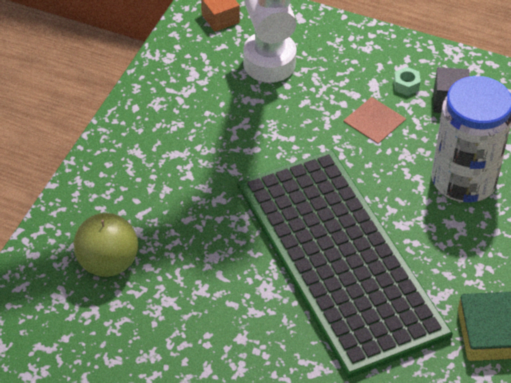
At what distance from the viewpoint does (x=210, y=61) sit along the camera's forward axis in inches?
68.03

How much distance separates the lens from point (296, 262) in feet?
4.896

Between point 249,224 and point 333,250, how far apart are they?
0.366 feet

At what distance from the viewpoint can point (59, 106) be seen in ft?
8.712

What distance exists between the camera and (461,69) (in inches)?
65.44

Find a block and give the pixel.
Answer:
(220, 13)

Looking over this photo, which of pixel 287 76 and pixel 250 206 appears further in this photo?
pixel 287 76

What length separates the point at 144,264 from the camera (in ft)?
4.957

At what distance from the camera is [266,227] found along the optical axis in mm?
1529

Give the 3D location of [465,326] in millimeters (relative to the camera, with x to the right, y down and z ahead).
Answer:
(233, 150, 1433)

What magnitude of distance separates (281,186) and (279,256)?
101 mm

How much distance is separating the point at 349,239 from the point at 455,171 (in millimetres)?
151

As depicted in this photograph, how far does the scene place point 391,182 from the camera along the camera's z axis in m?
1.594

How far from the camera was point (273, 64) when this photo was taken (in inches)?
66.04

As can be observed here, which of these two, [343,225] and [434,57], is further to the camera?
[434,57]

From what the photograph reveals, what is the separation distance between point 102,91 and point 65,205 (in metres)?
1.142

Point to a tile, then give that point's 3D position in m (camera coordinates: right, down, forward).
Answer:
(374,120), at (0.153, -0.092, 1.658)

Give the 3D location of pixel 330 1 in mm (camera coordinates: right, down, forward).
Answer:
(167, -423, 2867)

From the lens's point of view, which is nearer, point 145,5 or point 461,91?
point 461,91
